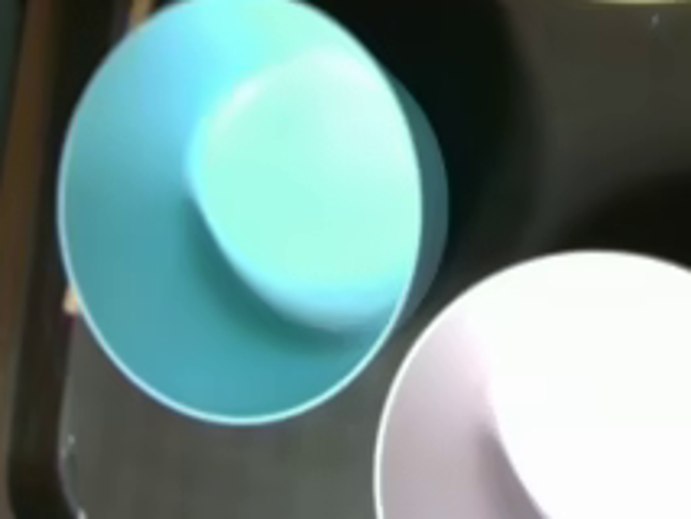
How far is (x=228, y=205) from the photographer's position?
35.1 cm

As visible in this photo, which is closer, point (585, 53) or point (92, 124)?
point (585, 53)

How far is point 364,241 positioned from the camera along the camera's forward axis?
327mm

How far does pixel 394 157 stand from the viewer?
319mm

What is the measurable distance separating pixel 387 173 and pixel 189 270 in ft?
0.241

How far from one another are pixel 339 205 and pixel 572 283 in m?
0.094

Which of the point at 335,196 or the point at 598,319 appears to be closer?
the point at 598,319

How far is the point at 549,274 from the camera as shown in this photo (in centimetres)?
25.6

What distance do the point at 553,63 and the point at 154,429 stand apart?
18.3 cm

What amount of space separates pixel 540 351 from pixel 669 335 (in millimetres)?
36

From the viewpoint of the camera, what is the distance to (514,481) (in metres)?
0.304

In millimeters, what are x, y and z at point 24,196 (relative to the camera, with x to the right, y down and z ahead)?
(-115, -24, 399)

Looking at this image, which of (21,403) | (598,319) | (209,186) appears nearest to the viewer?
(598,319)

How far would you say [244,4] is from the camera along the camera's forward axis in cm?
29.4

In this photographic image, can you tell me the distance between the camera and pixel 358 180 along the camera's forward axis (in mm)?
327

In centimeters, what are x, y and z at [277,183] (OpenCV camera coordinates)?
(-2.1, -2.5, 34.1)

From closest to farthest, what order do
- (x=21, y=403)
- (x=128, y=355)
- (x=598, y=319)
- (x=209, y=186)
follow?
1. (x=598, y=319)
2. (x=128, y=355)
3. (x=209, y=186)
4. (x=21, y=403)

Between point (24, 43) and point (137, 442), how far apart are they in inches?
5.88

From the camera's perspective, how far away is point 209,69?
1.078 feet

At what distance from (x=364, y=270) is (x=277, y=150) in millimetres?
49

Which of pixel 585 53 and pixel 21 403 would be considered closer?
pixel 585 53

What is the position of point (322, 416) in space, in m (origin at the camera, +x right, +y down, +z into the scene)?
(-0.006, 0.049, 0.339)

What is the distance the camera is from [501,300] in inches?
10.43
